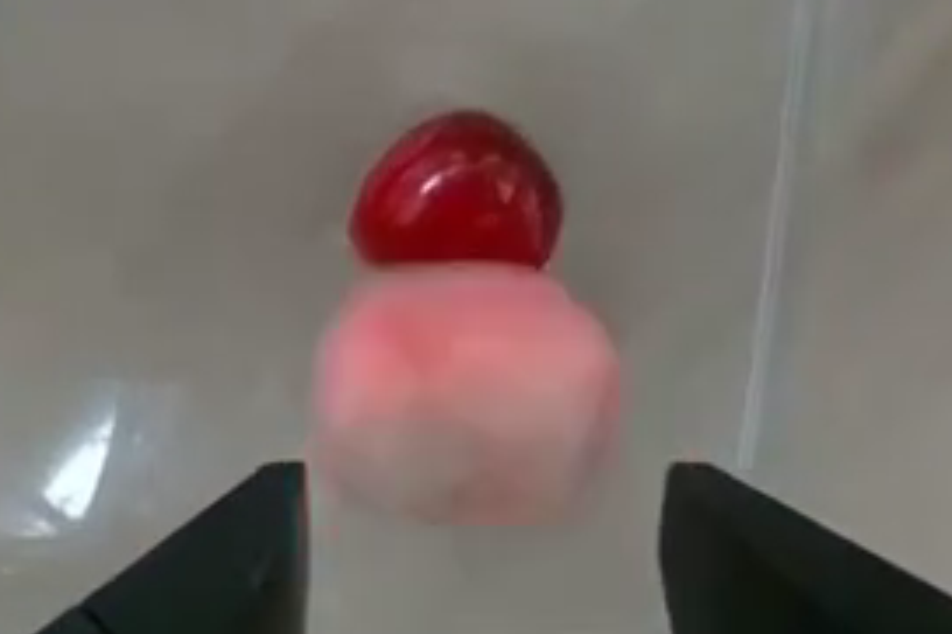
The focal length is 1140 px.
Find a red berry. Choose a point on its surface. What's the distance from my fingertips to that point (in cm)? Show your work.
Where the fingertips would meet: at (507, 523), depth: about 11.0 cm
Red berry: at (456, 194), depth: about 13.9 cm
Forward = object depth - fingertip depth = 13.9 - 11.0 = 2.9 cm
Right of the fingertips: about -0.4 cm
Down from the fingertips: about -3.5 cm
Straight-line distance = sqrt(forward^2 + right^2 + down^2) = sqrt(2.9^2 + (-0.4)^2 + (-3.5)^2) = 4.6 cm
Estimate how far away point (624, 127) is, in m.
0.154
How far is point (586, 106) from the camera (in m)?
0.152
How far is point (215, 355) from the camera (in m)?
0.155
